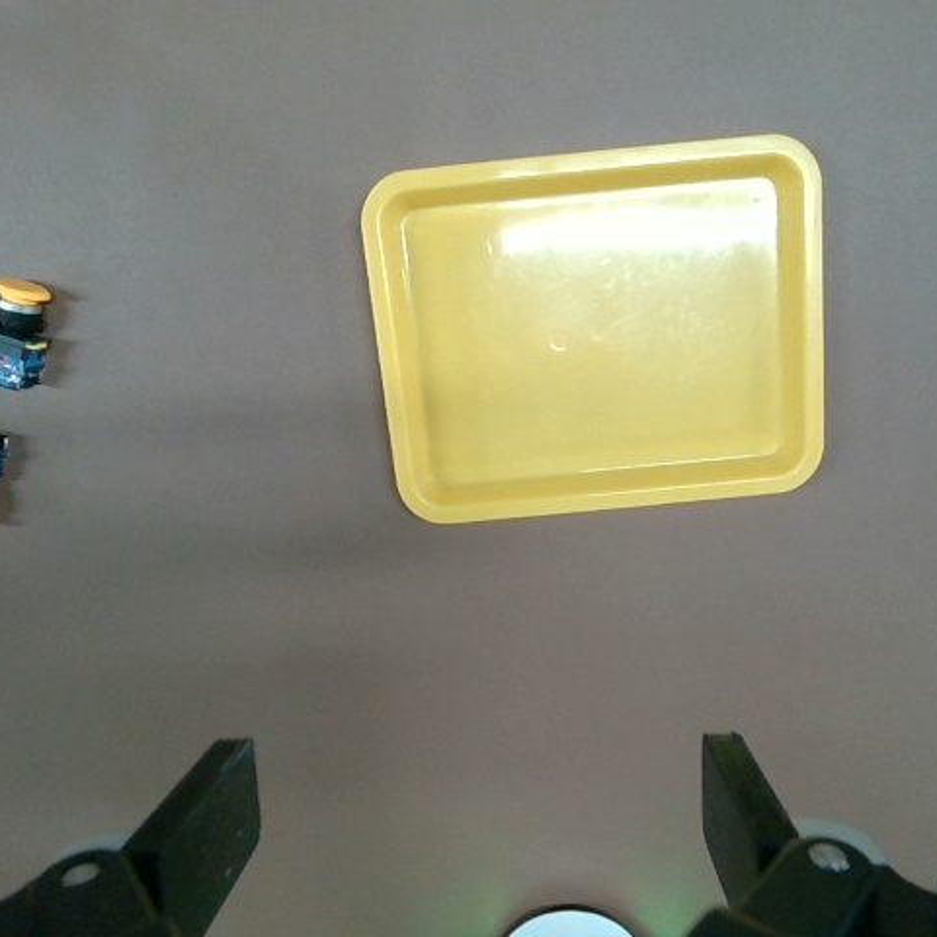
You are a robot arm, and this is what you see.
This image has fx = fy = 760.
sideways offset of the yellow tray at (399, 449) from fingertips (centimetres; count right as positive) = -8.6
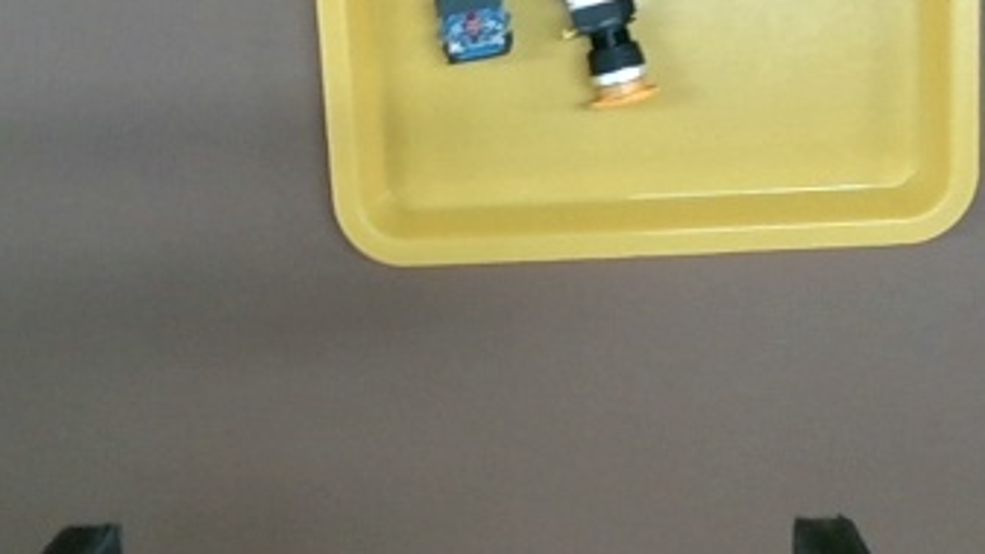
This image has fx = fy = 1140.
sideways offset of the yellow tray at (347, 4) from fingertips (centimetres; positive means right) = -8.1
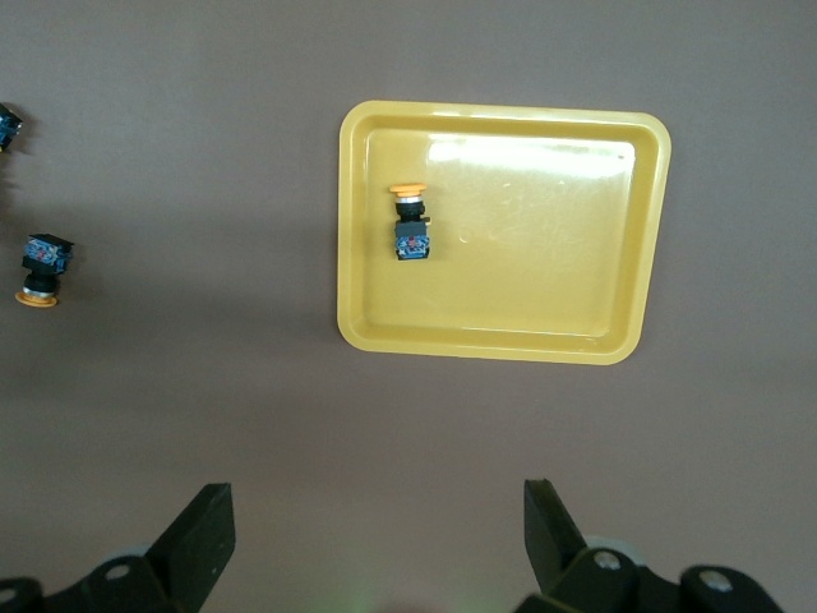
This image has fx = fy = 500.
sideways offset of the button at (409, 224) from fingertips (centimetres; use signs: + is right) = 1.2
